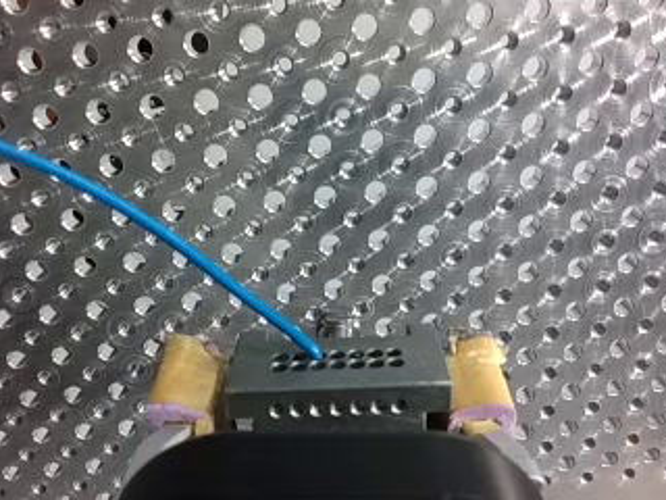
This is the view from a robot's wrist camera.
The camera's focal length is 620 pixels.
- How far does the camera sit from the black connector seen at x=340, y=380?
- 4.3 inches
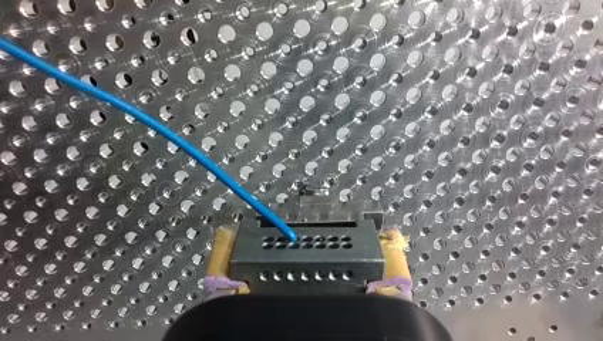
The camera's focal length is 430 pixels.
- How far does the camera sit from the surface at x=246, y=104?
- 9.6 inches
